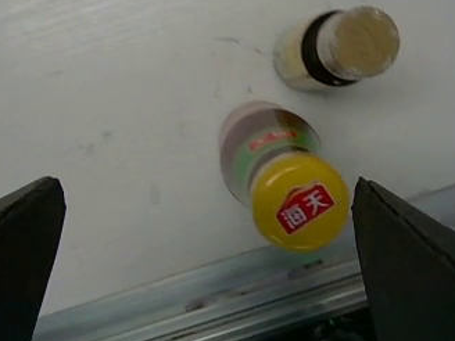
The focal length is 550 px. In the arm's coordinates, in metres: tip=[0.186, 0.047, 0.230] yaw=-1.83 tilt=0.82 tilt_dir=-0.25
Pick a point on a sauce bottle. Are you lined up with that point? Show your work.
Sauce bottle: at (275, 172)
Going straight down, the gripper lands at: (225, 136)
Offset right in the image ≈ 0.021 m
Offset up in the image ≈ 0.002 m
Image right, in the arm's axes = (cos(yaw), sin(yaw)) = (cos(-1.83), sin(-1.83)) = (-0.256, -0.967)
Image up, in the arm's axes = (-sin(yaw), cos(yaw)) = (0.967, -0.256)
Move = offset right · image right + offset up · image up = 0.021 · (-0.256, -0.967) + 0.002 · (0.967, -0.256) = (-0.003, -0.021) m
Goal = tip + move = (0.186, 0.047) + (-0.003, -0.021) = (0.183, 0.026) m
Length of the move = √((-0.003)² + (-0.021)²) = 0.021 m
Lined up (within 0.02 m)? 0.021 ≥ 0.02, so no
